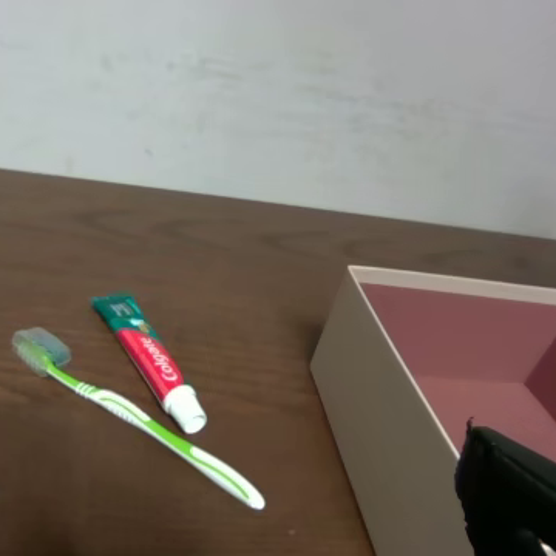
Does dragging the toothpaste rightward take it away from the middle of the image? No
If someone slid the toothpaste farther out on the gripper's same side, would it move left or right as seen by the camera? Left
